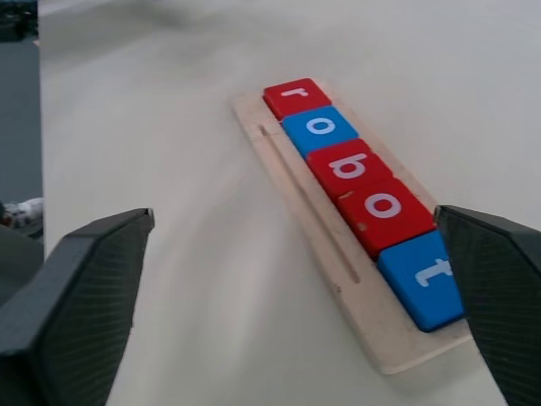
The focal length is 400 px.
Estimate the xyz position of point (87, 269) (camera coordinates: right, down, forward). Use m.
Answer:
(-0.031, 0.011, 0.068)

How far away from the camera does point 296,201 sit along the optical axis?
18.7cm

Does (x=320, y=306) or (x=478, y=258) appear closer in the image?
(x=478, y=258)

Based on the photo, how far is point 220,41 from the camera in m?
0.30

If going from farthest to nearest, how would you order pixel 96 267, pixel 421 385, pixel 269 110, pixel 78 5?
pixel 78 5, pixel 269 110, pixel 421 385, pixel 96 267

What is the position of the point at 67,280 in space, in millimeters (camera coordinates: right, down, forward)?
(-32, 12, 63)

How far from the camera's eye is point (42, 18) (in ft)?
1.13

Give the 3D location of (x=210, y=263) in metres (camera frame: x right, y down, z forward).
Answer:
(-0.026, 0.026, 0.174)

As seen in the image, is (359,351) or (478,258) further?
(359,351)

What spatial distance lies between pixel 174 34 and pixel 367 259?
241 mm

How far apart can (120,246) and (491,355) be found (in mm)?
78

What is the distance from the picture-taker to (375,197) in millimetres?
173

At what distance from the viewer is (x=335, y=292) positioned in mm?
155

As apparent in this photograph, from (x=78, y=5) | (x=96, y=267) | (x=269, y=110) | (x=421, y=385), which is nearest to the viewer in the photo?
(x=96, y=267)

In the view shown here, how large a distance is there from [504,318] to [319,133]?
0.15m

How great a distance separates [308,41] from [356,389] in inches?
9.37

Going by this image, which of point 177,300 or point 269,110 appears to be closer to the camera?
point 177,300

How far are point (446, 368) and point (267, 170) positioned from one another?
118 millimetres

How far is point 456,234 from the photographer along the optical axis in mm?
94

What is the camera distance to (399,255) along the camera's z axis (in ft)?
0.50

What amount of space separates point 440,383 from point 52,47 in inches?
13.46

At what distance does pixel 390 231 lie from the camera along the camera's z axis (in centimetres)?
16.0

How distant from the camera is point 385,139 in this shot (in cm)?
21.1
